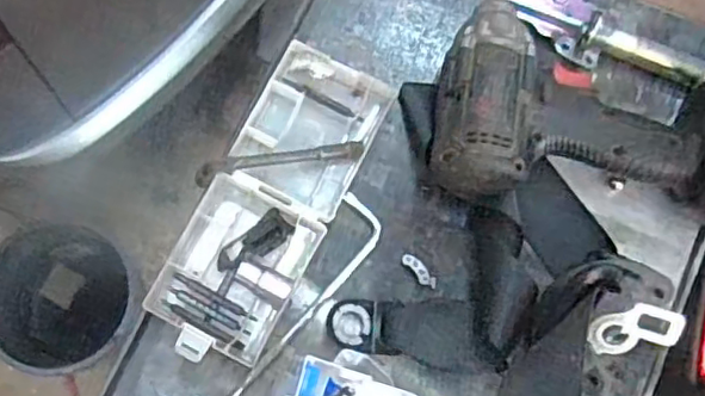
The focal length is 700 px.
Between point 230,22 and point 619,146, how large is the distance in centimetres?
81.5

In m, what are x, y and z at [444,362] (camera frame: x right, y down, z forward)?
(0.061, 0.111, 0.486)

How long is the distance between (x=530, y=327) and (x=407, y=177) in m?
0.134

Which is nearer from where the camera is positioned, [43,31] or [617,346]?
[617,346]

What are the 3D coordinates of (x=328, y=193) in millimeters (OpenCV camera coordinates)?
(-18, -3, 505)

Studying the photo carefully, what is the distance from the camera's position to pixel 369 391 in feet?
1.388

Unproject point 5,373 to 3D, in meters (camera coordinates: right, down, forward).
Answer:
(-0.680, 0.346, 1.304)

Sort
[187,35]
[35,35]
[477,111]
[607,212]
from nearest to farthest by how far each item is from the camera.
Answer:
[477,111] < [607,212] < [187,35] < [35,35]

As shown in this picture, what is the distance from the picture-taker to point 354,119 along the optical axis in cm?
52.2

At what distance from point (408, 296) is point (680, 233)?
0.628 ft

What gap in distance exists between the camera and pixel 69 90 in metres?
1.349

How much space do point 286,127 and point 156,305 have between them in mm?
158

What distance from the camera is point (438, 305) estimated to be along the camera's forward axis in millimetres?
493

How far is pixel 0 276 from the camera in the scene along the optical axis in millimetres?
1178

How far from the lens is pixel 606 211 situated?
52.0 cm

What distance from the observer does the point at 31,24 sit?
3.979 feet

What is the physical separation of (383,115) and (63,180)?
3.286ft

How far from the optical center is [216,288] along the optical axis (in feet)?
1.570

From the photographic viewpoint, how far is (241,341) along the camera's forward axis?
1.527ft

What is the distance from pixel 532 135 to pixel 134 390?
315 millimetres

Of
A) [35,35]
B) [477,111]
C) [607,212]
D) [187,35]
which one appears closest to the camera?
[477,111]

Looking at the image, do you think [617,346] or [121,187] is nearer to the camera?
[617,346]

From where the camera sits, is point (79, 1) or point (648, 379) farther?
point (79, 1)
